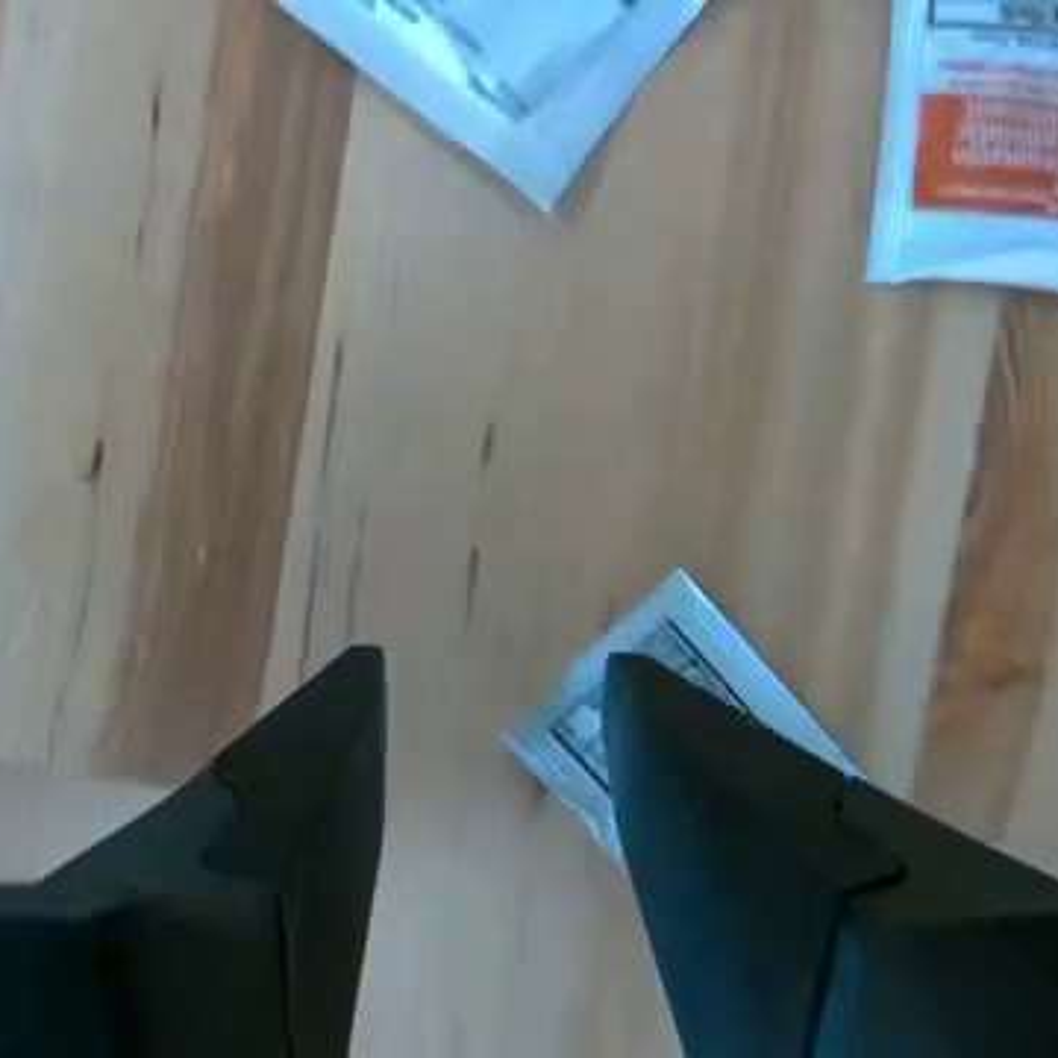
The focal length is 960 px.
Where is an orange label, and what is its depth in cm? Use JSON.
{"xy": [997, 145], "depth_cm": 12.5}
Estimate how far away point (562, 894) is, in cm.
13.0
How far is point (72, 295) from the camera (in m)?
0.124
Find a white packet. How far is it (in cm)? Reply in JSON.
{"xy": [1012, 69], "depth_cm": 12.5}
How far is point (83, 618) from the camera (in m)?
0.125
